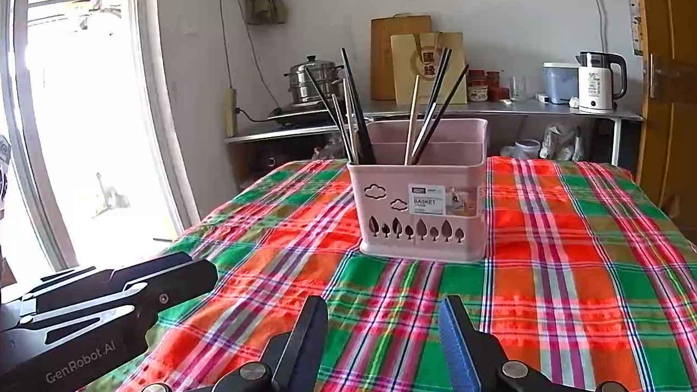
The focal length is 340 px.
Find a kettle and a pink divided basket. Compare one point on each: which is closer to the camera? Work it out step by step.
Kettle: at (596, 74), depth ≈ 100.3 cm
Pink divided basket: at (424, 212), depth ≈ 36.0 cm
Comparison: 36.0 < 100.3
Closer: pink divided basket
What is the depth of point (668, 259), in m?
0.29
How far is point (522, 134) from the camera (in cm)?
158.4
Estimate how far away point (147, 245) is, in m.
2.03
